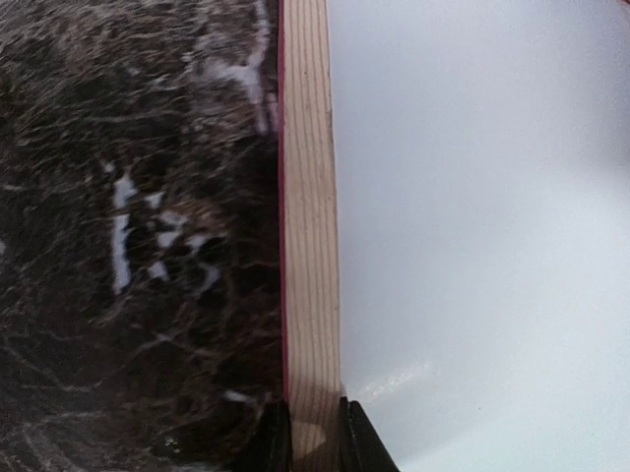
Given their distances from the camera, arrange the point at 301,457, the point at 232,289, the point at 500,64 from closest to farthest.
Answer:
the point at 301,457
the point at 232,289
the point at 500,64

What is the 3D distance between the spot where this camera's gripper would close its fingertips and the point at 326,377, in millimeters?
13

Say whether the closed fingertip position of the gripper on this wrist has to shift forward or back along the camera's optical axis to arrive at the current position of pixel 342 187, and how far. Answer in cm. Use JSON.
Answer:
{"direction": "forward", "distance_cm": 2.1}

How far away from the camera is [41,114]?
0.314 ft

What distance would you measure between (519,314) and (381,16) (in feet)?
0.462

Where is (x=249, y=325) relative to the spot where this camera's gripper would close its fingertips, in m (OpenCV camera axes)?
(-0.021, -0.026, 0.012)

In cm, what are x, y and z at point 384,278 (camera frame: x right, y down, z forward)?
(2.7, 1.5, 11.5)

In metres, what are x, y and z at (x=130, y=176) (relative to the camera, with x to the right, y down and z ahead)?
(-0.058, -0.020, 0.101)

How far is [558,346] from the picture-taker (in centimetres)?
12.9

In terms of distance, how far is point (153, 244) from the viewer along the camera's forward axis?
0.330ft

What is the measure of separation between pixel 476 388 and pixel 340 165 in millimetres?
106

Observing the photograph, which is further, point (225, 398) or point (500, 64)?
point (500, 64)

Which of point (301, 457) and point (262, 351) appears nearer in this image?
point (301, 457)

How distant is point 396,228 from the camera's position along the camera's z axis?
4.60 inches

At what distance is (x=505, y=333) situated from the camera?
12.3 centimetres

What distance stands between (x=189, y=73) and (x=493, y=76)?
5.32 inches

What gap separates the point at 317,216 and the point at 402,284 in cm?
4.2

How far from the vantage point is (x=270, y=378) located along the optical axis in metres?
0.104

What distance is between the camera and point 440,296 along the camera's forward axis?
0.119 m

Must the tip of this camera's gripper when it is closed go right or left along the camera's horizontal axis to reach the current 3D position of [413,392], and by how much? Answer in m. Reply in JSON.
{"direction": "right", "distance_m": 0.038}

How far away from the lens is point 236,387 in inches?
4.01

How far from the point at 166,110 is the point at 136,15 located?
5.0cm

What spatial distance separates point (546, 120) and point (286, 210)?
0.481 feet

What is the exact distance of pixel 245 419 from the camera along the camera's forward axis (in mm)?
102

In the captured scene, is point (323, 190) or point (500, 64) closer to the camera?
point (323, 190)

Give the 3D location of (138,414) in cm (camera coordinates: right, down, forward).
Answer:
(-5.8, 6.1, 9.6)

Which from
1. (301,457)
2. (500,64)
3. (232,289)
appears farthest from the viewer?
(500,64)
